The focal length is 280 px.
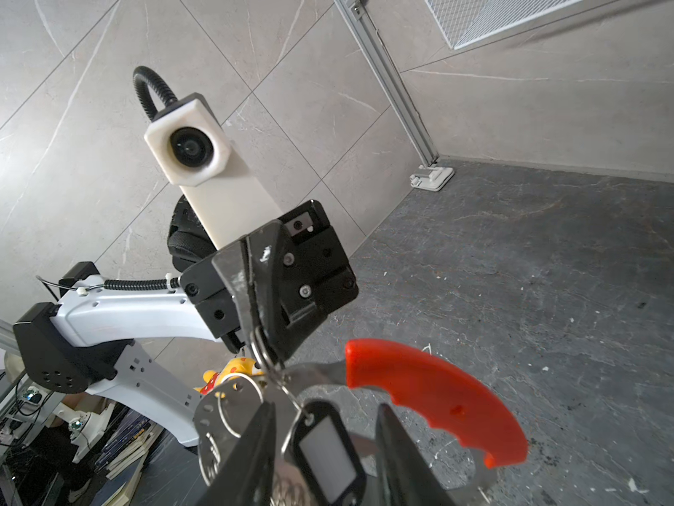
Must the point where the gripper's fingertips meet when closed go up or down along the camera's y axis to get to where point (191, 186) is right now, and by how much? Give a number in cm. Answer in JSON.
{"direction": "up", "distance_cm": 8.5}

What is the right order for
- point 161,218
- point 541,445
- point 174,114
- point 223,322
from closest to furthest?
point 174,114
point 223,322
point 541,445
point 161,218

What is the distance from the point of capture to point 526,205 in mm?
518

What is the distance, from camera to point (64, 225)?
58.7 centimetres

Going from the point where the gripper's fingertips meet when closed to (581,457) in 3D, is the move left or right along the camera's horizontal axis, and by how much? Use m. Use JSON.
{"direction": "right", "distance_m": 0.249}

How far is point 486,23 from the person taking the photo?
359 mm

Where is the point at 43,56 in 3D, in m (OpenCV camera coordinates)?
(-0.543, -0.340, 0.503)

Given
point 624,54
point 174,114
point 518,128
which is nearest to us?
point 174,114

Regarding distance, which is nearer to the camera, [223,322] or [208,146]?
[208,146]

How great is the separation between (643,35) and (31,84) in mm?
936

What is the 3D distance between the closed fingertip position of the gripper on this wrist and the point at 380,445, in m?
0.02

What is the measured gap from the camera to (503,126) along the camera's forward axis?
57.6 centimetres

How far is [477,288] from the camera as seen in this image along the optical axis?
0.48 m

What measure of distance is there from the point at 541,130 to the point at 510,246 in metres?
0.21

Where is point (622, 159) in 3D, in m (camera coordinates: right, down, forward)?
(0.432, -0.132, 0.446)

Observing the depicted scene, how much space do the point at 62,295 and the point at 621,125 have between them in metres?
0.74

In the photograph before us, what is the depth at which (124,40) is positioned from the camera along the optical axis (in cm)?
53.6

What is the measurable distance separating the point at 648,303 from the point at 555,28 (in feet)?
1.14

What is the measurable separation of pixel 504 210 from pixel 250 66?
0.60 metres

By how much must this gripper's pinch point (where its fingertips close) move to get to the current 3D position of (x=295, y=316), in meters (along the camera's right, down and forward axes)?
(-0.021, -0.017, 0.067)

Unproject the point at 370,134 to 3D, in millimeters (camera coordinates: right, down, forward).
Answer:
(89, -301, 774)

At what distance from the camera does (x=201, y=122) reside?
0.450ft

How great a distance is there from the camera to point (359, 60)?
70.5 cm

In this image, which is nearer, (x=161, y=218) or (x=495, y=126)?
(x=495, y=126)

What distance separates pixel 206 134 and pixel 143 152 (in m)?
0.60

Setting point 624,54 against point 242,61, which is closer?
point 624,54

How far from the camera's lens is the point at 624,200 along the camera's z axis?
41.9 cm
